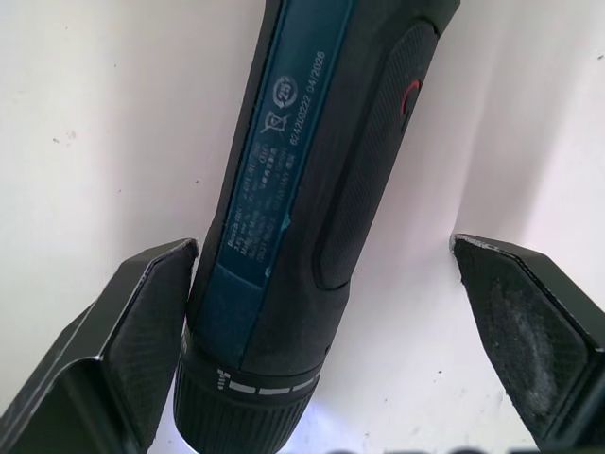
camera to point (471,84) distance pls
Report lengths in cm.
10.0 centimeters
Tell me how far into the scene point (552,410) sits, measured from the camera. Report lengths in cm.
6.4 centimeters
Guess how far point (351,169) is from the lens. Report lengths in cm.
7.5 centimeters
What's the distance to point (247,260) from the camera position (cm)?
8.1 centimeters
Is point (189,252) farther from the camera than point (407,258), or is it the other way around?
Point (407,258)
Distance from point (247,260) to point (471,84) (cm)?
7.7 centimeters
